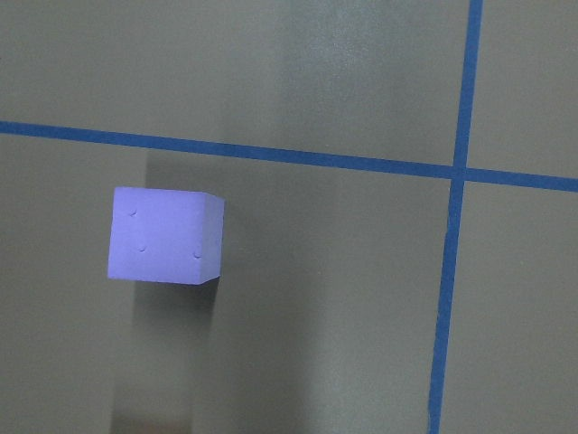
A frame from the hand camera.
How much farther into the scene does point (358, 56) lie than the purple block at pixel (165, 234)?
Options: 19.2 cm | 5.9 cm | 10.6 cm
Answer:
5.9 cm
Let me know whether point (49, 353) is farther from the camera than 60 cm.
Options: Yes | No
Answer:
No
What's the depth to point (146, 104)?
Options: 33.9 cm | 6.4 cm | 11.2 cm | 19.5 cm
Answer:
33.9 cm
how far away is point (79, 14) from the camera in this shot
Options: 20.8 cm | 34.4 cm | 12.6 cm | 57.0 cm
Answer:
34.4 cm
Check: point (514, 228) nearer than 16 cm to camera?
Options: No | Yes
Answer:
No
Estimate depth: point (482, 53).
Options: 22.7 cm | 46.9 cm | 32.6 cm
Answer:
32.6 cm
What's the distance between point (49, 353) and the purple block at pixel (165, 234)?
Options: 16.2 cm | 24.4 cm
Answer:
16.2 cm
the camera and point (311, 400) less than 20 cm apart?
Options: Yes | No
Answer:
No
